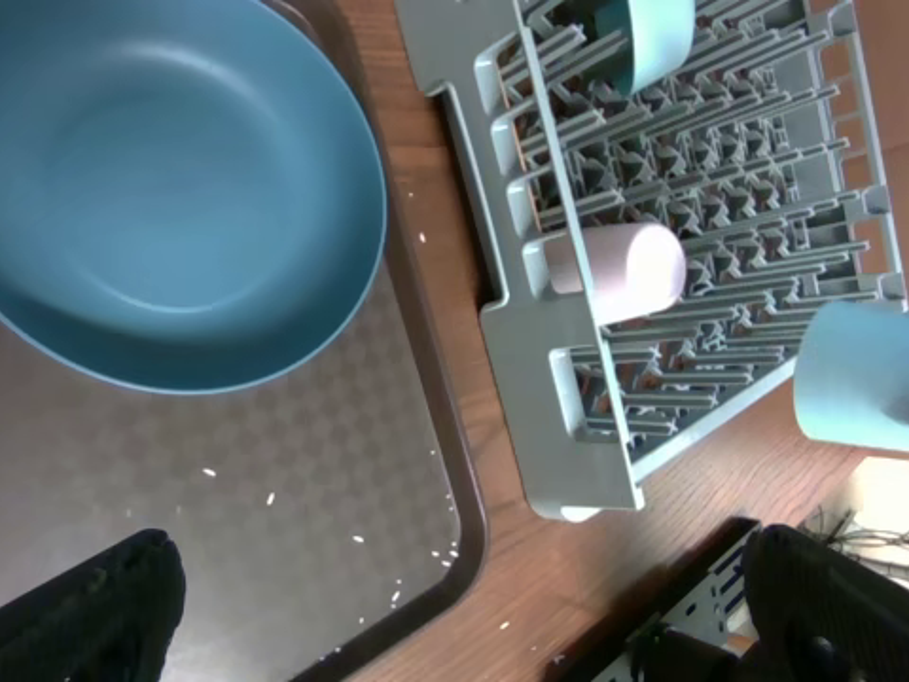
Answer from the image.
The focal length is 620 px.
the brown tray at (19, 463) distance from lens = 281 millimetres
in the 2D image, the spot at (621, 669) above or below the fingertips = below
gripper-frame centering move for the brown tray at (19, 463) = 202 millimetres left, 102 millimetres down
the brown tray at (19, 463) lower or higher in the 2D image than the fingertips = higher
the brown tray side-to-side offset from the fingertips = 202 millimetres left
